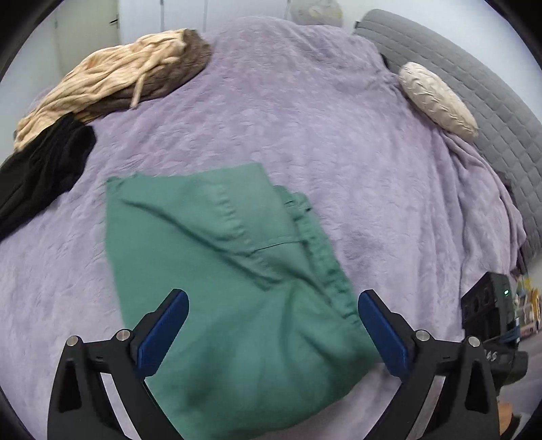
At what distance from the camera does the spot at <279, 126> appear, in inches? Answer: 16
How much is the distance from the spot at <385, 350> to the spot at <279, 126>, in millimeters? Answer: 449
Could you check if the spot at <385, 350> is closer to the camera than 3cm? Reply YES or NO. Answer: NO
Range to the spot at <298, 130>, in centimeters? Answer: 42
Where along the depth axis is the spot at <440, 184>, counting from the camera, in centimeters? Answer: 41
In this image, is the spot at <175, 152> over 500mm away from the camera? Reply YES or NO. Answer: NO
